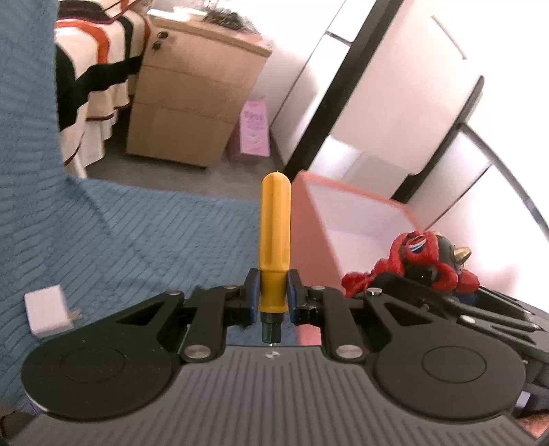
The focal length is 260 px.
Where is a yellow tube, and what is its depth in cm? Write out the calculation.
Pixel: (275, 186)
Edge pixels: (273, 313), (275, 172)
Span in pixels = √((275 - 273)² + (313 - 172)²) = 141 px
Physical span ≈ 8.9 cm
Depth = focal length × physical span / span in pixels = 260 × 8.9 / 141 = 16.4 cm
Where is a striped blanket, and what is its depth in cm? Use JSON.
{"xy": [98, 59], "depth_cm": 41.2}
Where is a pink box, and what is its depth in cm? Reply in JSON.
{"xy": [248, 141], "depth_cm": 119.1}
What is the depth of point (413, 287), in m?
0.138
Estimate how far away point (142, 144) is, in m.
0.896
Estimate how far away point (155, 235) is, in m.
0.347
